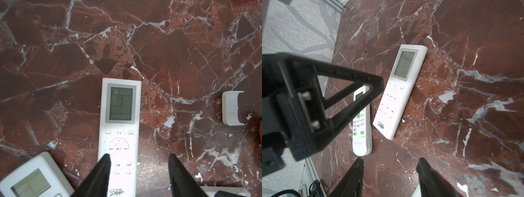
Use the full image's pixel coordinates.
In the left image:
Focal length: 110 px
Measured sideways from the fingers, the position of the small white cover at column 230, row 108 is 16.3 cm to the right.
